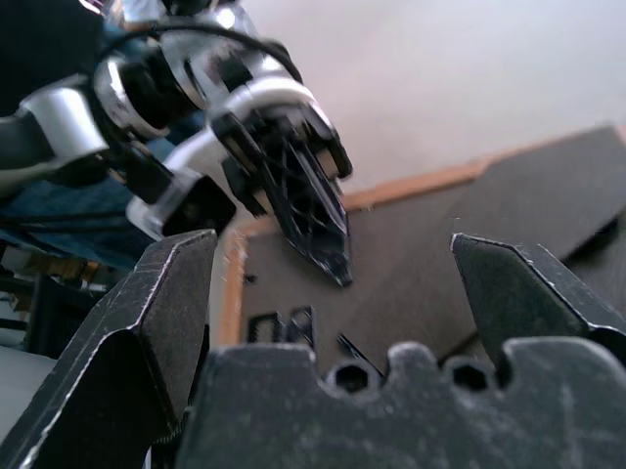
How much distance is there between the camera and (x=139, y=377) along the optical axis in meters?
0.061

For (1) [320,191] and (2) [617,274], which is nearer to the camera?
(2) [617,274]

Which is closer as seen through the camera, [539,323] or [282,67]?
[539,323]

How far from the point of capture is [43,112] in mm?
242

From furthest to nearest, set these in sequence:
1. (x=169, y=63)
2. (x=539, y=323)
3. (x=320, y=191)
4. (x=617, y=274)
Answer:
(x=169, y=63), (x=320, y=191), (x=617, y=274), (x=539, y=323)

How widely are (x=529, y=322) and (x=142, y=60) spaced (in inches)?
9.77

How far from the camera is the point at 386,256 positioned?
0.527 feet

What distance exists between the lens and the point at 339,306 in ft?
0.511

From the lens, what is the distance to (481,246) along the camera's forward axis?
88 mm

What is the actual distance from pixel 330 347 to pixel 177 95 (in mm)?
185

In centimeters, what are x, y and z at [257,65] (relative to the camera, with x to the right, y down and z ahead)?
(-2.7, -9.0, 20.6)

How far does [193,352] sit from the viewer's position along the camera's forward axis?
0.077 metres

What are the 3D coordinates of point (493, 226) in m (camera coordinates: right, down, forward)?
(0.069, -0.003, 0.143)

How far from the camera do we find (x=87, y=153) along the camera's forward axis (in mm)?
253

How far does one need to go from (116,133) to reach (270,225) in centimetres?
14.1

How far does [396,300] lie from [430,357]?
3.59 inches

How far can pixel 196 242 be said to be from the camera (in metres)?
0.089
